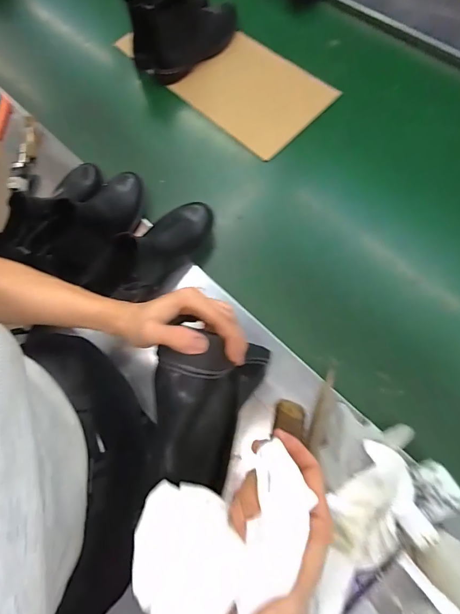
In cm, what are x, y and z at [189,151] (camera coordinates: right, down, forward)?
(-10.3, -39.2, 75.5)

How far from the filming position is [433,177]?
75.6 centimetres

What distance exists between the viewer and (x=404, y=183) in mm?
769

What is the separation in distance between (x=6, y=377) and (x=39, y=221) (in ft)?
1.087

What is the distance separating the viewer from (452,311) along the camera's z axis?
83.2 cm

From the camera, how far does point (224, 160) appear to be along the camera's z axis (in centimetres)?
70.5

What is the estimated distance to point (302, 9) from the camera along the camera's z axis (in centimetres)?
78.4

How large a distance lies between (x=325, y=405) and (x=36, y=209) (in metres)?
0.530

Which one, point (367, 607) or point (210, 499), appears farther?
point (367, 607)

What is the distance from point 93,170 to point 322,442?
58.7cm

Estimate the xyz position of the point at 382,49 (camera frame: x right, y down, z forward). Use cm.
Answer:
(36.0, -62.1, 73.7)

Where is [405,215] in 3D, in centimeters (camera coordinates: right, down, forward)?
(39.2, -22.9, 80.7)

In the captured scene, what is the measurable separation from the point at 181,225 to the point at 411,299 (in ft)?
1.887

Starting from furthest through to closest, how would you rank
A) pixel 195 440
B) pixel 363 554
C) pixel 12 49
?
1. pixel 12 49
2. pixel 363 554
3. pixel 195 440

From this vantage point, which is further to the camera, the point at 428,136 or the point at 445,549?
the point at 428,136

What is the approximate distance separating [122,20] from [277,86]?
0.765 meters

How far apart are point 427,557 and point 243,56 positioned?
36.23 inches

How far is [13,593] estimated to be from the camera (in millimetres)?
194

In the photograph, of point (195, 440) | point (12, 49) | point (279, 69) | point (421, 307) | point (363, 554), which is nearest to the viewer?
point (195, 440)

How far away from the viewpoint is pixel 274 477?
12.18 inches

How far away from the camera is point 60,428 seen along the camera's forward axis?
0.324m

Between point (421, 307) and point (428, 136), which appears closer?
point (428, 136)

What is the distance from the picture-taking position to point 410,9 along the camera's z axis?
81.7cm
